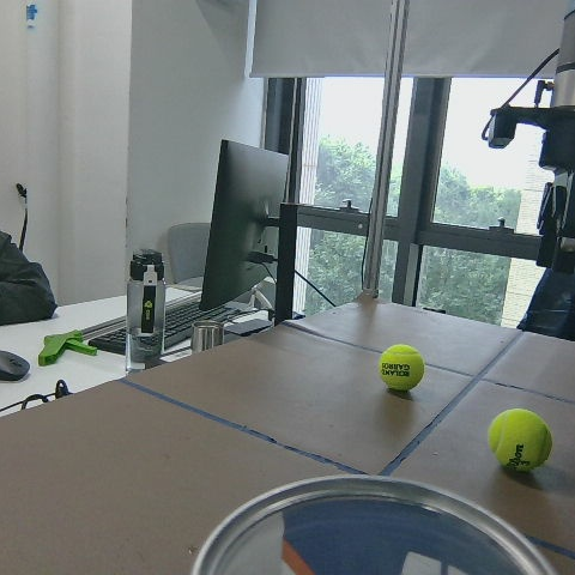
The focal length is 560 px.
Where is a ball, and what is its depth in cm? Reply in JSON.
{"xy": [518, 434], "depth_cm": 60.4}
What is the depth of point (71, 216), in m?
2.414
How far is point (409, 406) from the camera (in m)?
0.773
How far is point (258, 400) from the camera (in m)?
0.747
